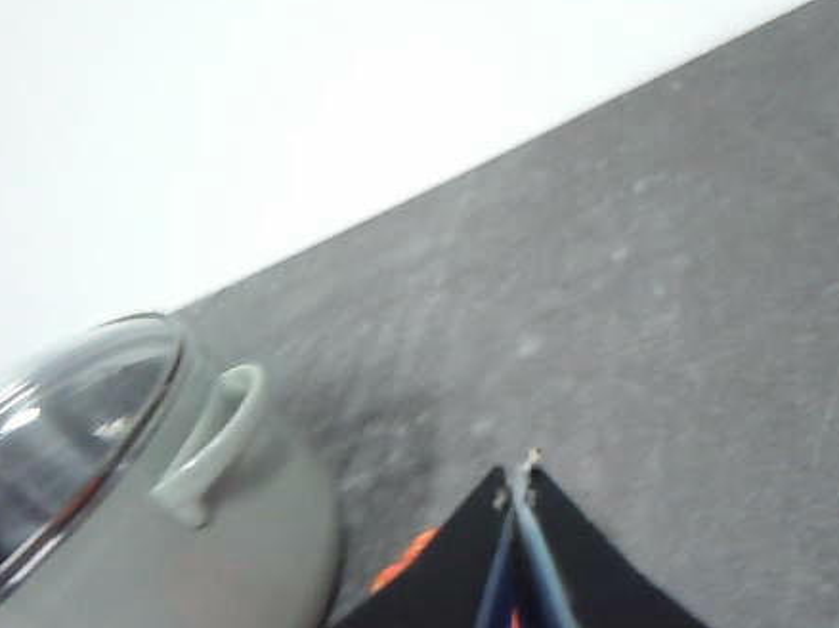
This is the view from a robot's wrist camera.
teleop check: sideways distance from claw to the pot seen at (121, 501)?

About 0.146 m left, I think.

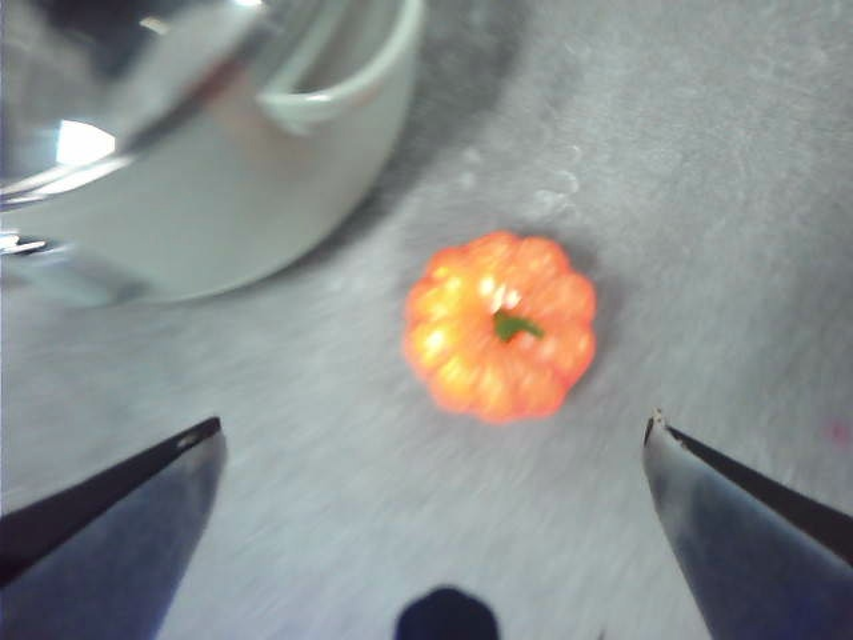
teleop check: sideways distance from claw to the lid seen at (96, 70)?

About 0.189 m left, I think.

